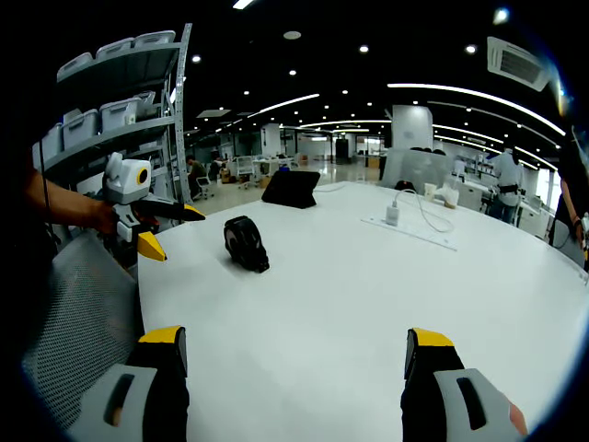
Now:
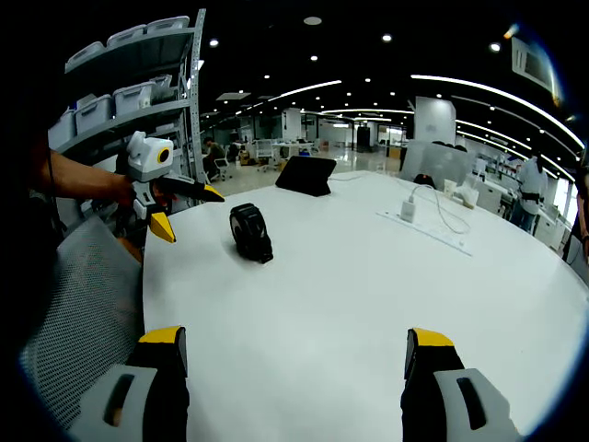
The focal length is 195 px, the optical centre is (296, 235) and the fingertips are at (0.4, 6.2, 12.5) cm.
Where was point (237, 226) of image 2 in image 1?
[233, 237]
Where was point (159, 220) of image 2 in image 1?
[147, 239]
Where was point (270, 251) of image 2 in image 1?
[266, 261]
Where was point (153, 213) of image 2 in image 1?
[139, 233]
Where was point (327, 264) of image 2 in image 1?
[321, 269]
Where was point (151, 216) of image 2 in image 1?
[138, 236]
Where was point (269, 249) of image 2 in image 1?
[265, 258]
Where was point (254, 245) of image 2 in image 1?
[250, 255]
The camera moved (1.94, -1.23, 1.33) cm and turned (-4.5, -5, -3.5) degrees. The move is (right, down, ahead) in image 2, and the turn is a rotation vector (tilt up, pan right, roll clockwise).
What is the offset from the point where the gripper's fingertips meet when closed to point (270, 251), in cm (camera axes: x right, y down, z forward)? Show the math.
Match in image 1: (266, 261)
Lens distortion: small
With the camera's turn undone = (266, 261) rotated by (4.5, 5, 3.5) degrees = (282, 244)
Parallax in x = 282 - 270 = 12 px
Pixels from centre = 282 - 296 = -14 px
Depth = (focal length * move right - pixels from centre * move ahead) / parallax = (195 * 1.94 - (-14) * 1.33) / 12 = (378.3 - (-18.62)) / 12 = 396.92 / 12 = 33.1 cm
Right of the camera: about -4.6 cm
Down from the camera: about 2.9 cm
Offset = (right, down, depth) - fingertips = (-4.6, 2.9, 33.1) - (0.4, 6.2, 12.5) = (-5.0, -3.3, 20.6) cm
Between the fingers? no
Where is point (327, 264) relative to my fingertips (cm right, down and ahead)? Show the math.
Match in image 1: (321, 269)
Lens distortion: small
With the camera's turn undone = (321, 269) rotated by (4.5, 5, 3.5) degrees = (336, 256)
Parallax in x = 336 - 327 = 9 px, too small to triangulate
Depth: about 32.2 cm
Right of the camera: about 5.1 cm
Down from the camera: about 5.0 cm
Offset = (right, down, depth) - fingertips = (5.1, 5.0, 32.2) - (0.4, 6.2, 12.5) = (4.7, -1.2, 19.7) cm
Between the fingers? no
